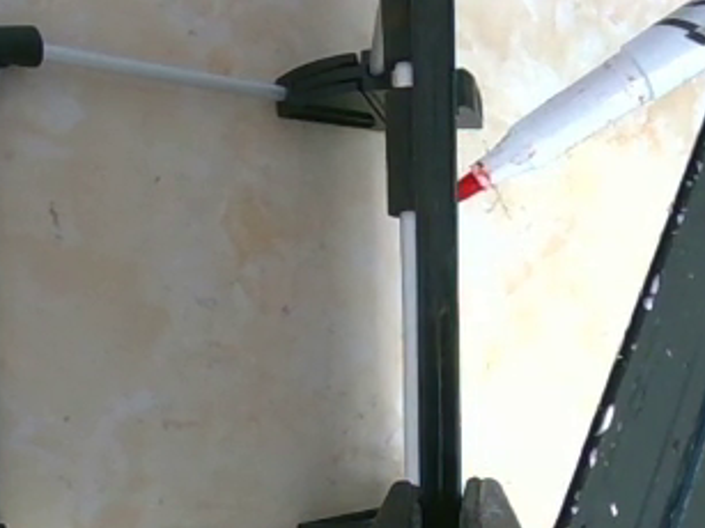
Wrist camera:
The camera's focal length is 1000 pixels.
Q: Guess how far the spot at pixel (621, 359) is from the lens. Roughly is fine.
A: Roughly 0.43 meters
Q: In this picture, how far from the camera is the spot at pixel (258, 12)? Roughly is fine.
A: Roughly 0.34 meters
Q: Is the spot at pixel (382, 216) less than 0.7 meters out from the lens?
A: Yes
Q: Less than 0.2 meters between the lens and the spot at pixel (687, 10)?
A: Yes
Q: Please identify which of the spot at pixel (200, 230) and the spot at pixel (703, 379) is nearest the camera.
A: The spot at pixel (200, 230)
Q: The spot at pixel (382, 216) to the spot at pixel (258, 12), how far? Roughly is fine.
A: Roughly 0.08 meters
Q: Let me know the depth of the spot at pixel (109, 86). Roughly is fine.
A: Roughly 0.31 meters
